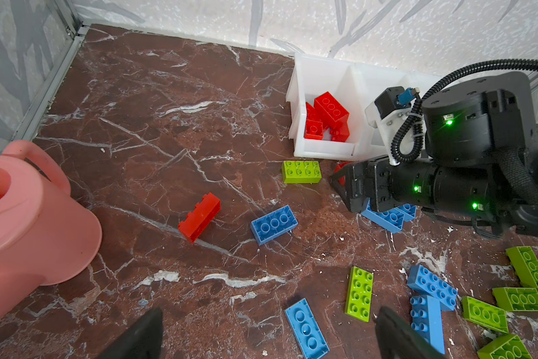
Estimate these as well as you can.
Q1. To stack the blue lego located at (423, 281) on top of the green brick located at (504, 356), which way across the picture must the blue lego located at (423, 281) be moved, right or left?
A1. right

Q2. Turn this picture upside down. Is the blue brick located at (305, 327) then on the right or left of the blue lego located at (423, 281)?
A2. right

Q3. If I put my fingers on the left side of the blue brick located at (305, 327), from the camera's view, are they between the blue brick located at (305, 327) and the green brick located at (504, 356)?
A3. no

Q4. Scanning the photo from top to bottom, which of the blue lego located at (423, 281) or the green brick located at (504, 356) would you reach first?
A4. the blue lego

Q5. If you cropped rows off the top of the photo one at a time, which of the green brick located at (504, 356) or the blue lego located at (423, 281) would disappear first?
A5. the blue lego

